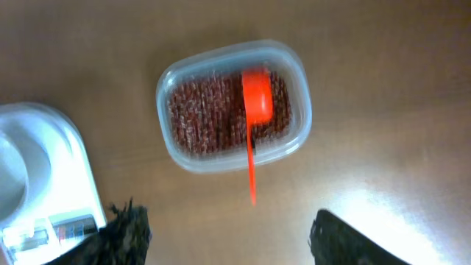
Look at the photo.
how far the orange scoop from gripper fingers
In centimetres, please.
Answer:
approx. 18.3cm
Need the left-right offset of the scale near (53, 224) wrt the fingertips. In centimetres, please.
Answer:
left by 25.2cm
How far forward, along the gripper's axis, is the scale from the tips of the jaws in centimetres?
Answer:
approx. 17.2cm
